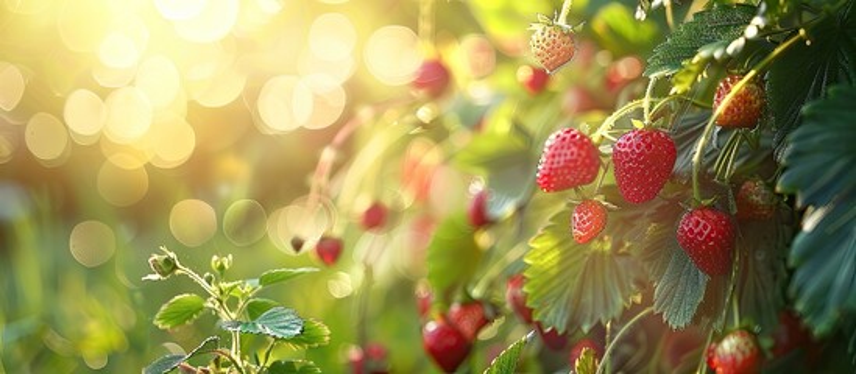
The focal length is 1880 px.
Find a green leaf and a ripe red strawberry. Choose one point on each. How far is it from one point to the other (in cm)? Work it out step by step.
Green leaf: at (577, 278), depth ≈ 81.3 cm
Ripe red strawberry: at (643, 164), depth ≈ 71.7 cm
Gap across the image ≈ 5.1 cm
Depth gap = 81.3 − 71.7 = 9.6 cm
Total distance = √(gap across the image² + depth gap²) = √(5.1² + 9.6²) = 10.9 cm
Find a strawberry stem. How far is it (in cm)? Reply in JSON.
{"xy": [725, 103], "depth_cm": 69.2}
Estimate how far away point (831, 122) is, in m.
0.641
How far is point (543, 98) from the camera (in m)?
1.036
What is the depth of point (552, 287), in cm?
81.3
